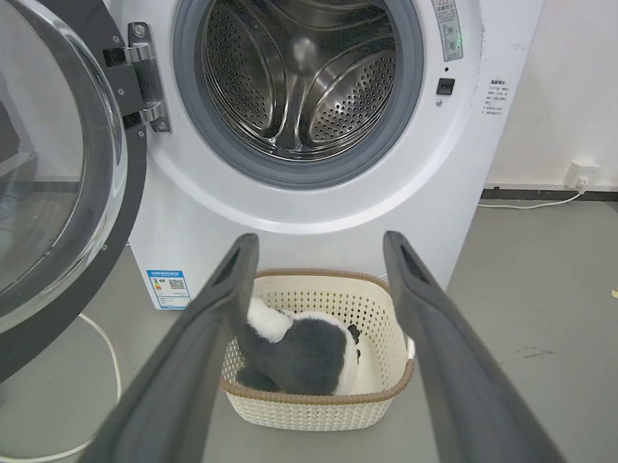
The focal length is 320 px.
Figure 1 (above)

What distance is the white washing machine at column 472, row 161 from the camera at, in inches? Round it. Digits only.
18

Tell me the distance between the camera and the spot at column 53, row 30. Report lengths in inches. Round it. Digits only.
10

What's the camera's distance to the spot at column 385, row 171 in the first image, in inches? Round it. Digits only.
20

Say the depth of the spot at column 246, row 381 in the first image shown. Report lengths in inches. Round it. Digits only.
21

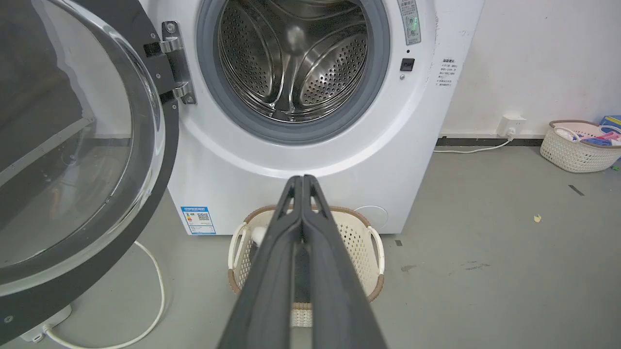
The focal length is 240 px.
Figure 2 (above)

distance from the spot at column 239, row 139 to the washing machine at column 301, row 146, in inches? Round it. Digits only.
5

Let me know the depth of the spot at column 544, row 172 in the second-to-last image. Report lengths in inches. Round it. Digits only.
41

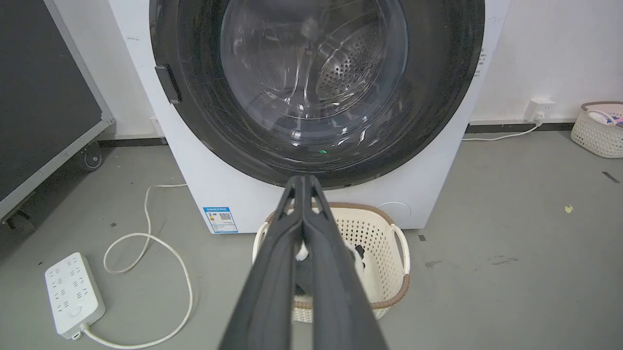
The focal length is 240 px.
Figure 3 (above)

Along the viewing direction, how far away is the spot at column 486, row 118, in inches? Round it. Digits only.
40

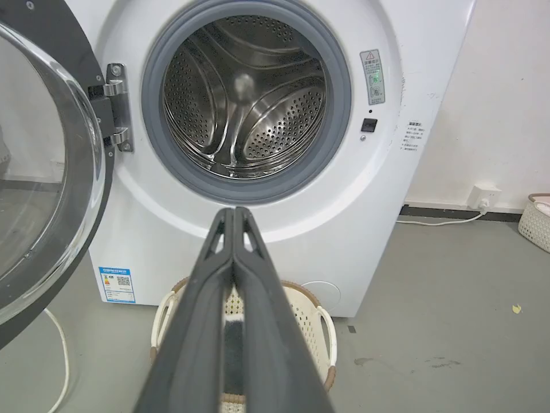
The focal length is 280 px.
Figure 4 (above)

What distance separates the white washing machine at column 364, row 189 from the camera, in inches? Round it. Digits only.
20

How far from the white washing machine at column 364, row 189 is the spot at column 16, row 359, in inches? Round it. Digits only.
30

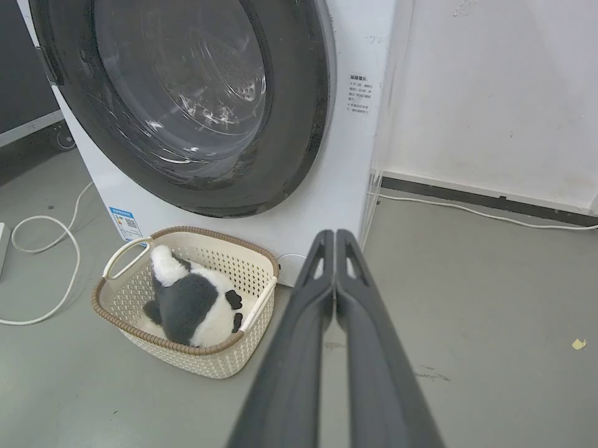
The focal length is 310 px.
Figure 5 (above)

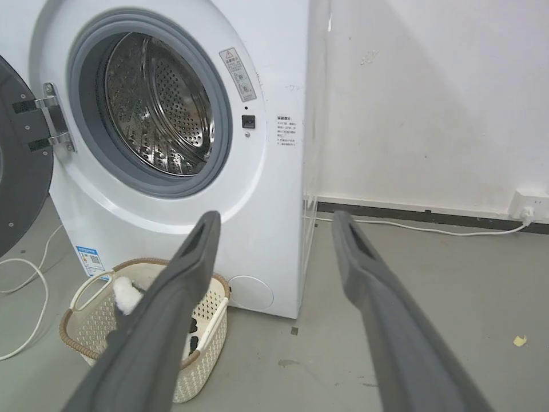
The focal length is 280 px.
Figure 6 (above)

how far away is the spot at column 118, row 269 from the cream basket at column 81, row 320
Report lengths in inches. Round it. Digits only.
5

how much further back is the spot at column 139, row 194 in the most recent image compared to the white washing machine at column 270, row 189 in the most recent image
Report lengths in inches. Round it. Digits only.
4

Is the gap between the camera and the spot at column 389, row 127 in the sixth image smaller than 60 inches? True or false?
True.

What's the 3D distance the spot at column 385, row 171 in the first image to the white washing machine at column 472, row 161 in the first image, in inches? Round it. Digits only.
5

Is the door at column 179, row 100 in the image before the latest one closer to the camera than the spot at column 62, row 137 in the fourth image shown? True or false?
False.

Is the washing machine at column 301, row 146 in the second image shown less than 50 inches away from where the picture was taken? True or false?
True.

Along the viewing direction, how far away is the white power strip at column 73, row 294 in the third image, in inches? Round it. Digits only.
22

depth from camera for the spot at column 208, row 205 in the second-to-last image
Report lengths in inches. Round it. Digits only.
22

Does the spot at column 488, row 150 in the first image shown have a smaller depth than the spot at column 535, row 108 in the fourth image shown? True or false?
True.

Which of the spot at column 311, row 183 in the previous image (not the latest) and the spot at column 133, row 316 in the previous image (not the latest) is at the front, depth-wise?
spot at column 311, row 183 in the previous image (not the latest)

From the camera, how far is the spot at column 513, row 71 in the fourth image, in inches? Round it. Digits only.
38

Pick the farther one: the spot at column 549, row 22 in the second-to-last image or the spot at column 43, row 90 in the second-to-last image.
spot at column 43, row 90 in the second-to-last image

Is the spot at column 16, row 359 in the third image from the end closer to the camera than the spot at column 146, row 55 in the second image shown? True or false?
False.

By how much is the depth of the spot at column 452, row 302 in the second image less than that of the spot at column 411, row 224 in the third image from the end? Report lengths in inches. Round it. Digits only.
24

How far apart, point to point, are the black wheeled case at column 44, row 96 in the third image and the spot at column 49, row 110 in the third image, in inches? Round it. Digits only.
2

